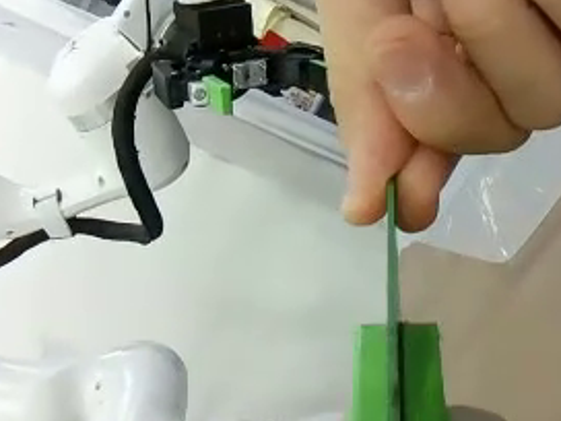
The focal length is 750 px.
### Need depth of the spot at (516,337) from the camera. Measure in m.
around 0.545 m

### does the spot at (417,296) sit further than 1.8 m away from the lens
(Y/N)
N

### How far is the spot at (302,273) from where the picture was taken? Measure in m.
around 2.027 m

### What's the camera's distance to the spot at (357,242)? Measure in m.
around 1.994 m

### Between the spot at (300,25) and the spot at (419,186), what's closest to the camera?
the spot at (419,186)

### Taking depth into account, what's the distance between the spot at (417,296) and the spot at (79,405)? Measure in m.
around 0.411 m

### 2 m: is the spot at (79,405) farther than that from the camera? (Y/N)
N

